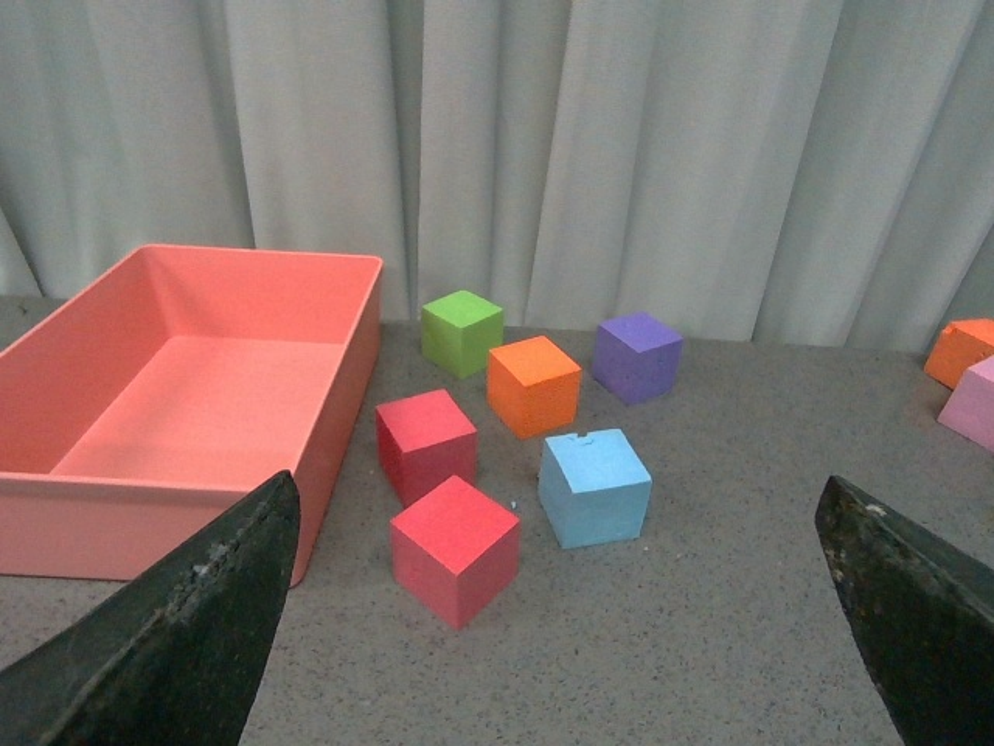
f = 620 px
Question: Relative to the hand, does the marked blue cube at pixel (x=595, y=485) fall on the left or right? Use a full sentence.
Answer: To bring the tool in line with the marked blue cube at pixel (x=595, y=485), nudge it right.

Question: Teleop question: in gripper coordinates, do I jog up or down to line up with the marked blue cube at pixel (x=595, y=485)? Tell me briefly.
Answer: It's down.

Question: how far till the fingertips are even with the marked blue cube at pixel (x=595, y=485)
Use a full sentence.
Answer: In the pointing direction, the distance still to close between the jaws and the marked blue cube at pixel (x=595, y=485) is 0.249 m.

